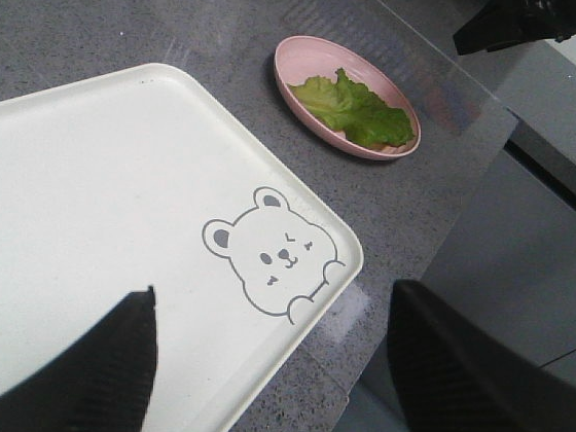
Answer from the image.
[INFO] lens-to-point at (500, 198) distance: 96.2 centimetres
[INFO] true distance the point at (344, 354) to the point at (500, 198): 69.0 centimetres
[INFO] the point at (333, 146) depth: 55.0 centimetres
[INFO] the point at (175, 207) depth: 38.8 centimetres
